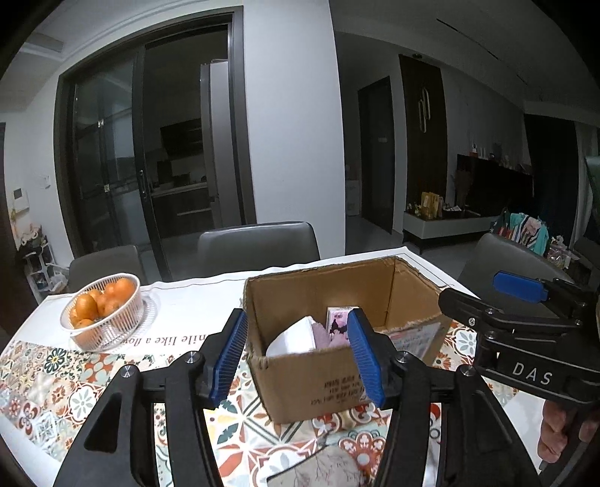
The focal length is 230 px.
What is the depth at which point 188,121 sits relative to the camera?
268.9 centimetres

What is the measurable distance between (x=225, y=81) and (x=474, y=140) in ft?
10.297

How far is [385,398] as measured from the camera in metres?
0.065

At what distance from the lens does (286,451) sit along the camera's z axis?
20.5 centimetres

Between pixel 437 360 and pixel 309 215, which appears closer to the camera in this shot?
pixel 437 360

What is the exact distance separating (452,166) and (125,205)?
3436 mm

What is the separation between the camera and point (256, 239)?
0.674m

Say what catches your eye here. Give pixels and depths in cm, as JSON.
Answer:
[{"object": "white folded cloth", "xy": [294, 339], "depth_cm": 29.4}, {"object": "brown cardboard box", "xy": [315, 378], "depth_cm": 20.0}, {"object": "purple towel", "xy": [321, 333], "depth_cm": 29.1}]

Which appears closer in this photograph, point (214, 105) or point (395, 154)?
point (214, 105)

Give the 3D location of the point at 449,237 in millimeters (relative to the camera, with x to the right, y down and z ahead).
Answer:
(1836, -212, 2347)

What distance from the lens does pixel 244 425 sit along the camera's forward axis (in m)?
0.240

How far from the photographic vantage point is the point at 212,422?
24.1cm

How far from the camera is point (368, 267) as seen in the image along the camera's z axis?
332mm

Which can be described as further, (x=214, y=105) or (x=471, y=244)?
(x=471, y=244)

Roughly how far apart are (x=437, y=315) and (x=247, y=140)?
1.328 metres

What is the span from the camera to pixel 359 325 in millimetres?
105

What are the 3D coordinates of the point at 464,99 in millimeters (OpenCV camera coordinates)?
(2243, -2088, 1945)

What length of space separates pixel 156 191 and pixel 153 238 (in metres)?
2.080
